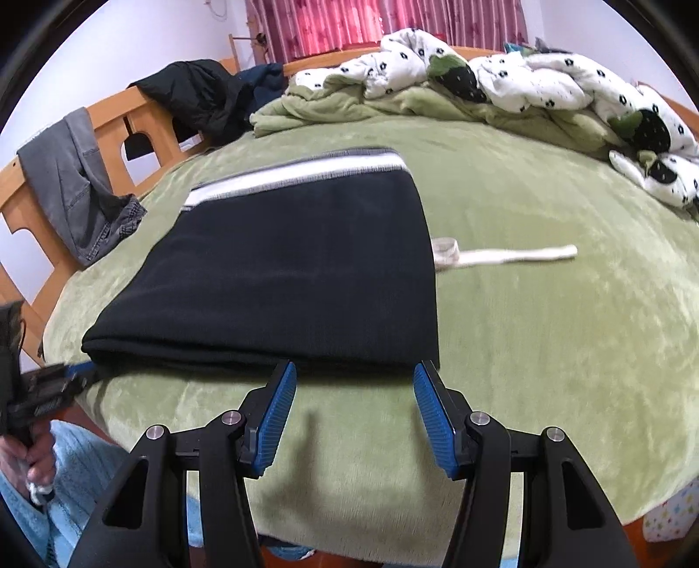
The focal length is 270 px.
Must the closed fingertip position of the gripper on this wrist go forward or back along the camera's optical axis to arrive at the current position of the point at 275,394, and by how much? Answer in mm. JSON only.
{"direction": "back", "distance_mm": 39}

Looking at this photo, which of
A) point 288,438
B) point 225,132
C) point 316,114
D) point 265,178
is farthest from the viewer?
point 225,132

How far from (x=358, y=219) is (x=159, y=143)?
35.81 inches

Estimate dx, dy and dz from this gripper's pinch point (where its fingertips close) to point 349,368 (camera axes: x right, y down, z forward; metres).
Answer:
(-0.004, 0.006, 0.026)

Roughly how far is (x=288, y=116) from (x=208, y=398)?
2.870ft

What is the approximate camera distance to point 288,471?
0.422 feet

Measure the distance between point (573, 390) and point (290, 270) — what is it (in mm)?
215

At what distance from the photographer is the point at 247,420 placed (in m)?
0.074

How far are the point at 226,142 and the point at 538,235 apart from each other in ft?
3.438

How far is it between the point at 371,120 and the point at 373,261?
64.9 cm

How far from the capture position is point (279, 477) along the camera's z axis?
12.7 centimetres

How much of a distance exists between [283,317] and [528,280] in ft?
0.647

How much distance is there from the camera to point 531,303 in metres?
0.179

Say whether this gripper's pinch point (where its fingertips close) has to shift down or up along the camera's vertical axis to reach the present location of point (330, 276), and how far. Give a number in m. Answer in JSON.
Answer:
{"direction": "up", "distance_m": 0.050}

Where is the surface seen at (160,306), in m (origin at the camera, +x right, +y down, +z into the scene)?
(-0.156, 0.007, 0.176)

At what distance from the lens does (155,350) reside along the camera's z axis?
0.161 meters

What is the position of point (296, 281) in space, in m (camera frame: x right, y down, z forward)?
(-0.038, -0.011, 0.176)

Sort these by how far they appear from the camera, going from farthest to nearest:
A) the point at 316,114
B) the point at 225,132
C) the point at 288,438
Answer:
the point at 225,132 → the point at 316,114 → the point at 288,438

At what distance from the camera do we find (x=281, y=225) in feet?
0.726

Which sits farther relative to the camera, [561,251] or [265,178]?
[265,178]

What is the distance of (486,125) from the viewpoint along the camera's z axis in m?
0.549

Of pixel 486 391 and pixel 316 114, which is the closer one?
pixel 486 391

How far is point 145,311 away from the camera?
174 millimetres

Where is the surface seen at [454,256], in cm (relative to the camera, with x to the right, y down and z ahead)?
(8.7, -3.5, 22.1)

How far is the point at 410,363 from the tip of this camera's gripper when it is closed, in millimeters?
35

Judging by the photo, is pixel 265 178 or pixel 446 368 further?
pixel 265 178

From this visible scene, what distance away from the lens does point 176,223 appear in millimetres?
295
